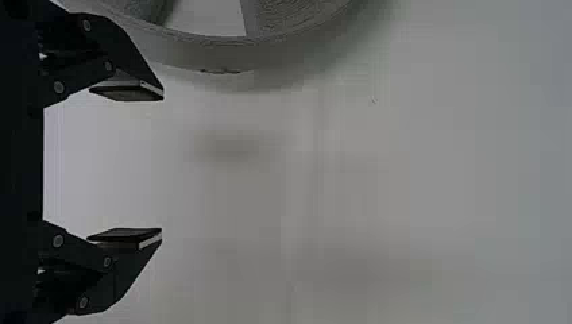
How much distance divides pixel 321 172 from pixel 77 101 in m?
0.203

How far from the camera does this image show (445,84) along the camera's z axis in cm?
26.4

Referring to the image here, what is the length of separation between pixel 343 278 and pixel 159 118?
0.201 metres

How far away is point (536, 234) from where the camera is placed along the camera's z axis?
0.895ft

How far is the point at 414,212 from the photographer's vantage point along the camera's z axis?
0.837ft

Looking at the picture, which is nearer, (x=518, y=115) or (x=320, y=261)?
(x=320, y=261)

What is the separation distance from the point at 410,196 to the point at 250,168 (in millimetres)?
142

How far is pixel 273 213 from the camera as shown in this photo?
241 millimetres

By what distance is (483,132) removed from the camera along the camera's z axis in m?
0.268

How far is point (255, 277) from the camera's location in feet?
0.778

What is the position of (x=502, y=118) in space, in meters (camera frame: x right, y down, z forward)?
(0.203, -0.044, 0.272)

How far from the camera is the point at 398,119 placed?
25.7 cm

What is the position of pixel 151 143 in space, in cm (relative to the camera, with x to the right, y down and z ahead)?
(-10.8, -1.7, 23.1)

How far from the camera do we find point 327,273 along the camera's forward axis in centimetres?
24.4

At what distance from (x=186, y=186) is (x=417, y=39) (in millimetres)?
240

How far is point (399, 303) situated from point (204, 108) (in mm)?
234

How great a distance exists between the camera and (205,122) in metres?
0.237

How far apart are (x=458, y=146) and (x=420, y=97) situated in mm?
56

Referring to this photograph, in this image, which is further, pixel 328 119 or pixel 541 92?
pixel 541 92

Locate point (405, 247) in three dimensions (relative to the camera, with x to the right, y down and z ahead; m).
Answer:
(0.103, 0.072, 0.253)

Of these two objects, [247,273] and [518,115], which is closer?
[247,273]
